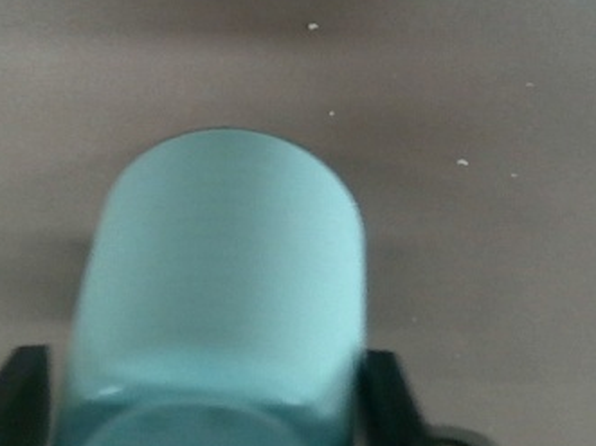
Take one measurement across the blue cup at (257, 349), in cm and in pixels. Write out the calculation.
True span: about 5.6 cm
Opposite edges: (72, 333), (359, 359)
Apparent span = sqrt((359 - 72)^2 + (359 - 333)^2) = 288 px
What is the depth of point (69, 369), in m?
0.128
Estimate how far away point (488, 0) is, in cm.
17.1
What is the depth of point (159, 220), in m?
0.156
